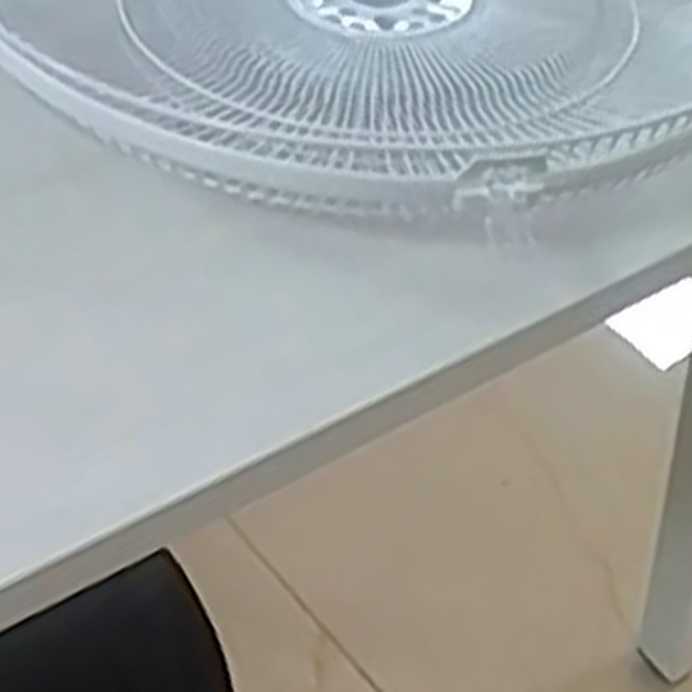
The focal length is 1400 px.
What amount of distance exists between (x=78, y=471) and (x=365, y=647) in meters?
0.950

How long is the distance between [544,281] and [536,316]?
0.074 ft

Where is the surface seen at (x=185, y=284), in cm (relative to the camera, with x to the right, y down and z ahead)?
(-7.1, -2.7, 62.1)

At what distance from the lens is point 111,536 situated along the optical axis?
1.743 ft

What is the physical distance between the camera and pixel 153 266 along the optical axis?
2.056ft

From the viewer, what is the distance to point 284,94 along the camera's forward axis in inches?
28.12

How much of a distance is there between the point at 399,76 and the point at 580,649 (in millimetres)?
873

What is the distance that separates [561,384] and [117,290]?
111.6cm

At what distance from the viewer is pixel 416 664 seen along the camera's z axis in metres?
1.432

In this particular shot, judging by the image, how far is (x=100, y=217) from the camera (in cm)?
65.2

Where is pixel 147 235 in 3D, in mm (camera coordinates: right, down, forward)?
(-90, -50, 641)

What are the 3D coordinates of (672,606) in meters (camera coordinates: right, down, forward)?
(0.313, 0.250, 1.335)

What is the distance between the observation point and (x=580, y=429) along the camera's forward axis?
164.3cm

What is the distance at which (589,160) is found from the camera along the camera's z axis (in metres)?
0.589

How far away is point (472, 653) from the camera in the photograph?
4.741ft

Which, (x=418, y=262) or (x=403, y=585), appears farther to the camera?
(x=403, y=585)

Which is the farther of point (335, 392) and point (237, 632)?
point (237, 632)

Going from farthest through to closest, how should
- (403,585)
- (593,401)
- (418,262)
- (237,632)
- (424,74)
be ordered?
(593,401)
(403,585)
(237,632)
(424,74)
(418,262)

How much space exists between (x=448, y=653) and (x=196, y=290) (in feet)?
2.983

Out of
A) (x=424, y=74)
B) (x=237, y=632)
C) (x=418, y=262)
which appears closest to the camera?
(x=418, y=262)

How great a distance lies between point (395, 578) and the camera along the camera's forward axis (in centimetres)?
151.7

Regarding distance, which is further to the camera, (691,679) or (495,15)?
(691,679)

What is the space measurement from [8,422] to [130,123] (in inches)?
5.38
